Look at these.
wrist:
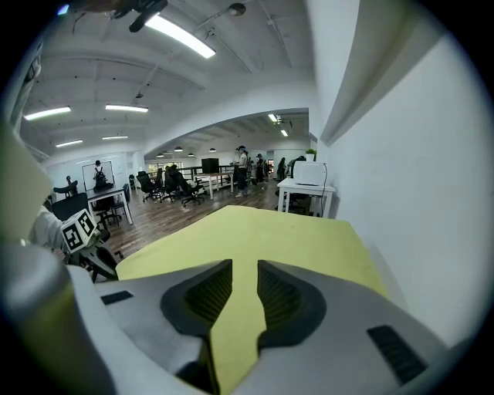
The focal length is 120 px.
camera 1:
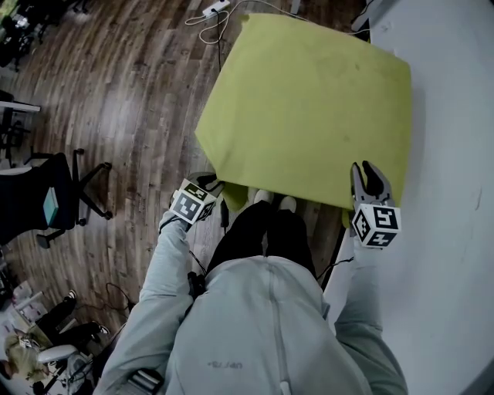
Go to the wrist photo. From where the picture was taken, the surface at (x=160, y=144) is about 389 centimeters away.
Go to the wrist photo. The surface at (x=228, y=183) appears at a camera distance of 512 centimeters.
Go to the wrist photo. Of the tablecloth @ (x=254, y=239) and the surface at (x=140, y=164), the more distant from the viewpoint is the surface at (x=140, y=164).
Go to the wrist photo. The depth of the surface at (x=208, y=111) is 260 centimeters.
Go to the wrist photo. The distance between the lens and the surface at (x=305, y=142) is 462 centimeters.
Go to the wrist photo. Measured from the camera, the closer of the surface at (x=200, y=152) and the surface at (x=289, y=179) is the surface at (x=289, y=179).
